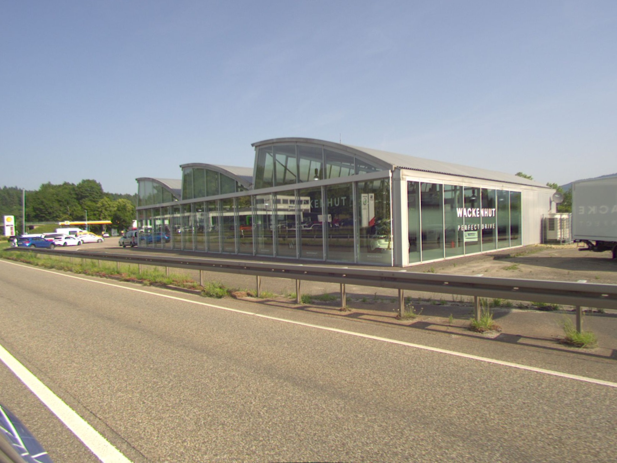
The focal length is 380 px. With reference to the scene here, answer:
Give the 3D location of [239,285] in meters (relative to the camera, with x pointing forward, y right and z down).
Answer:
(11.73, -2.09, 1.60)

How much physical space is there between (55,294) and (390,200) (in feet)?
38.4

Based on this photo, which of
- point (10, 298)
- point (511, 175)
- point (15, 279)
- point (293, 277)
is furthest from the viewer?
point (511, 175)

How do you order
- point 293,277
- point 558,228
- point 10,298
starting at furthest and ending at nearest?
1. point 558,228
2. point 10,298
3. point 293,277

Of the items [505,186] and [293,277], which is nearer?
[293,277]

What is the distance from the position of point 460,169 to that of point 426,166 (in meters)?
4.99

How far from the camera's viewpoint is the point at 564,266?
14.9 m

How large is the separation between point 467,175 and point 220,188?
15.5m

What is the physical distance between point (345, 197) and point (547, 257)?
1070 centimetres

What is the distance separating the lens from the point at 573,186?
17239 millimetres

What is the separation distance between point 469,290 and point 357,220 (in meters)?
11.6

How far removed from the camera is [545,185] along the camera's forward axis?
2977 cm

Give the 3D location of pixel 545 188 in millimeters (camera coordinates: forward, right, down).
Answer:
(27671, 17207, -2995)

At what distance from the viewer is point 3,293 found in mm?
10674

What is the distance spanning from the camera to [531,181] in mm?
28747

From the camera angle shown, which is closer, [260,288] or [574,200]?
[260,288]

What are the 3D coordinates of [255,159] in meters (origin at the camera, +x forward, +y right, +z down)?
(22.76, -3.14, -4.13)

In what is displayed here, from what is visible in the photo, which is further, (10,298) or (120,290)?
(120,290)

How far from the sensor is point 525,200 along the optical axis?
24.8m

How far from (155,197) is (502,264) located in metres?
28.8

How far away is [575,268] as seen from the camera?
557 inches

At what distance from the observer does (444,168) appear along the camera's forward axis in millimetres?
19770

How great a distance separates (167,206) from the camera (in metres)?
32.0
